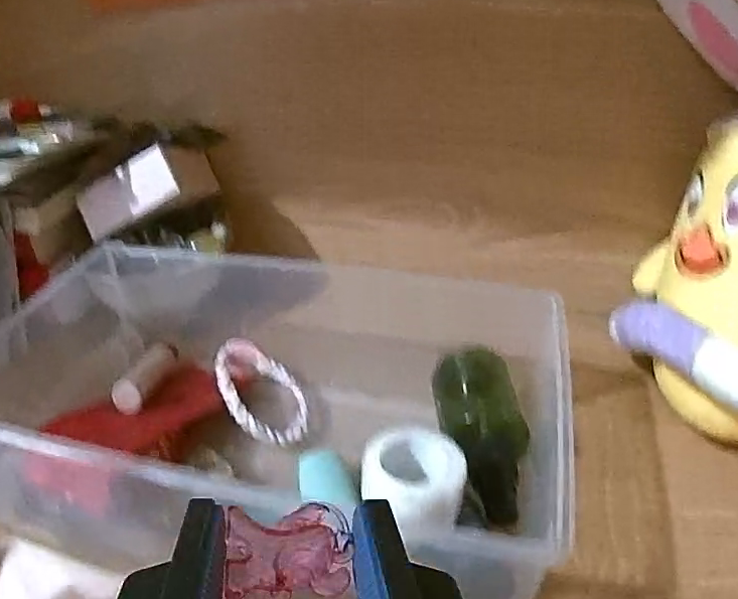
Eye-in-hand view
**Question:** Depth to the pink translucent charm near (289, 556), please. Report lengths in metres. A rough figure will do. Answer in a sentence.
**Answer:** Seen from the camera, the pink translucent charm near (289, 556) lies at a depth of 0.12 m.

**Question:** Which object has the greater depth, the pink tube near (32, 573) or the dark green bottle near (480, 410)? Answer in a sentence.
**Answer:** Ranking the pink tube near (32, 573) and the dark green bottle near (480, 410) by depth, the farther comes out as the dark green bottle.

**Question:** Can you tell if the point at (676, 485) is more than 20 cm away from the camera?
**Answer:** yes

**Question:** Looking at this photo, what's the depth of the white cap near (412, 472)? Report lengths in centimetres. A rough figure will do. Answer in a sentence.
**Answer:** Relative to the camera, the white cap near (412, 472) sits at a depth of 24 cm.

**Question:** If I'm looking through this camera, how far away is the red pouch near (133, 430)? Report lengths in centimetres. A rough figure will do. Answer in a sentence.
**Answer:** The range from the camera to the red pouch near (133, 430) is 27 cm.

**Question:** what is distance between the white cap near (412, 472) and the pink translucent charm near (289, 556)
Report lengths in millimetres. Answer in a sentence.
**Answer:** The pink translucent charm near (289, 556) lies at a distance from the white cap near (412, 472) of about 117 mm.

